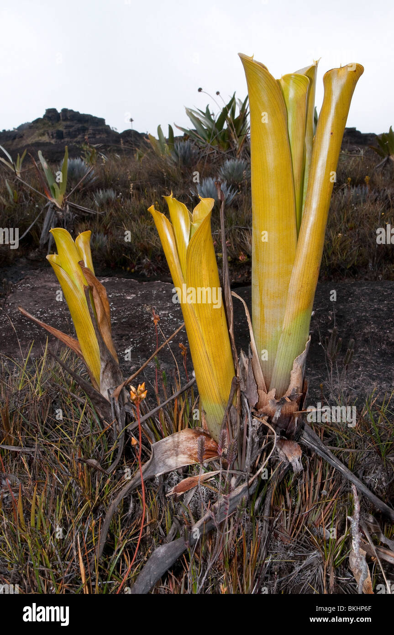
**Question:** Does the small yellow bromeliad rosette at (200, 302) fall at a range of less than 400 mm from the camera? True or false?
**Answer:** false

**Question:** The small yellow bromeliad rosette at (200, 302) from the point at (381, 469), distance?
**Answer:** about 403 mm

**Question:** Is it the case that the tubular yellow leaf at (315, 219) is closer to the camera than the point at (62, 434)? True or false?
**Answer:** true

